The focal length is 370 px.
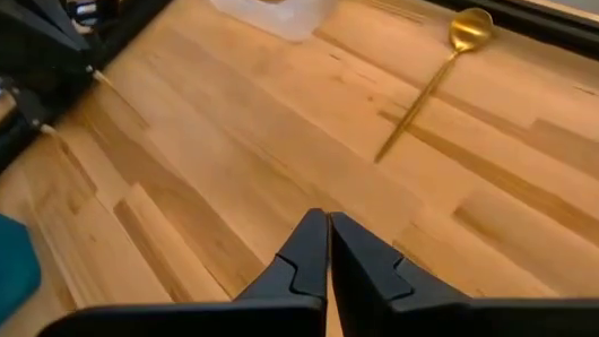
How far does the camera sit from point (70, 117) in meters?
0.534

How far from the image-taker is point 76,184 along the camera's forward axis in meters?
0.470

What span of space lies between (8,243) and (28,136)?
0.194m

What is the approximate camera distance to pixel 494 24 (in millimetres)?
353

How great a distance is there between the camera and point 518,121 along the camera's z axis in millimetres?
310

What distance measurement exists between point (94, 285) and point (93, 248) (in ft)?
0.144

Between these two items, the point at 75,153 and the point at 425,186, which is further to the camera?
the point at 75,153

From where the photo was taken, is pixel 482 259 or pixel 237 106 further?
pixel 237 106

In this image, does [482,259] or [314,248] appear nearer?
[314,248]

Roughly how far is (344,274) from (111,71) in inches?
22.50

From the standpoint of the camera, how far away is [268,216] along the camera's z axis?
35.6 cm

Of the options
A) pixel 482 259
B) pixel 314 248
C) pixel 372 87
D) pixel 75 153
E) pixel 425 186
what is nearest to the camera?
pixel 314 248

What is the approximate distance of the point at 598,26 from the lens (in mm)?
302

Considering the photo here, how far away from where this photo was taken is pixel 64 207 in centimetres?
46.1

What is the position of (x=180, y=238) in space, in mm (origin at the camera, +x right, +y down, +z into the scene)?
(-123, 72, 381)

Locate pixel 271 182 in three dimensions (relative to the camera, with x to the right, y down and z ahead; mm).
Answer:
(-28, 14, 370)

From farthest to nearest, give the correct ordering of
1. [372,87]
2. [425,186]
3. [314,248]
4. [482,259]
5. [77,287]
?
1. [77,287]
2. [372,87]
3. [425,186]
4. [482,259]
5. [314,248]

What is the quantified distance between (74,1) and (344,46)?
0.259 metres

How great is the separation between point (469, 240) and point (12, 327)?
0.486 meters

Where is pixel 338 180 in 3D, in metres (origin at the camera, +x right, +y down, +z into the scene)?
(0.037, 0.011, 0.346)

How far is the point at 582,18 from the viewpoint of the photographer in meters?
0.310

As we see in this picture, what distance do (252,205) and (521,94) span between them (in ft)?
0.872

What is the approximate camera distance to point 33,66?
225 mm
